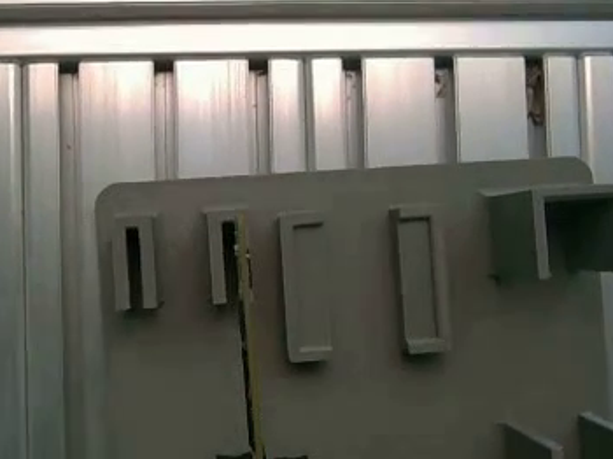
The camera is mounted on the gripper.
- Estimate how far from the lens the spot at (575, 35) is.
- about 31.5 cm
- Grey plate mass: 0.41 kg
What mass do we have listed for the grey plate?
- The grey plate is listed at 0.41 kg.
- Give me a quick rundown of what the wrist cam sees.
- A grey plate with rounded corners and several raised holders sits on a ribbed silver metal surface. A thin circuit board stands edge-on in one of the slotted holders, and a deeper box-shaped holder is at the right edge.
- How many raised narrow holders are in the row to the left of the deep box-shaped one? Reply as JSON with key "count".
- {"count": 4}
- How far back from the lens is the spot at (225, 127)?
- about 29.0 cm
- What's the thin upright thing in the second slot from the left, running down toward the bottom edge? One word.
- Board
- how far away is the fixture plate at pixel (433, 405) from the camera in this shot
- about 29.3 cm
